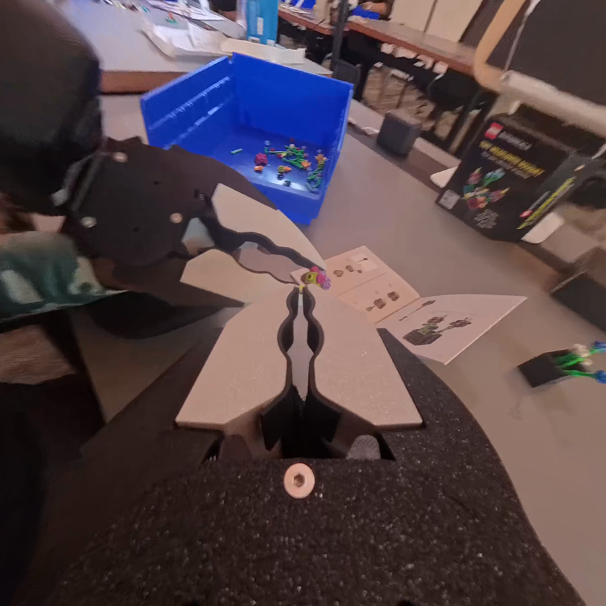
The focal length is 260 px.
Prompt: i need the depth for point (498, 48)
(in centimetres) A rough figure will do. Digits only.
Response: 39

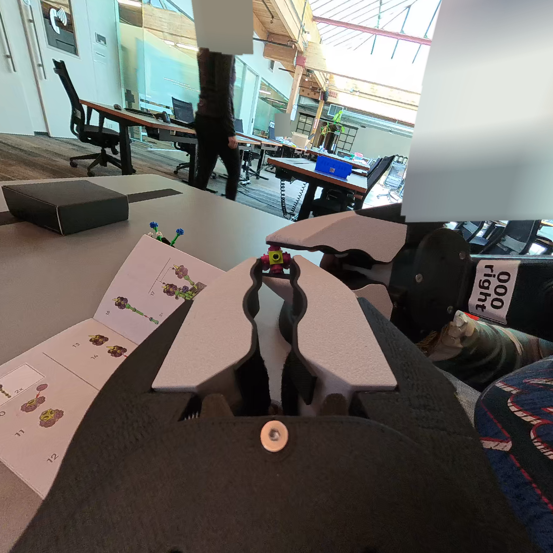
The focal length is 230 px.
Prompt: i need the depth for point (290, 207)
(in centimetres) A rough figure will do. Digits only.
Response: 361

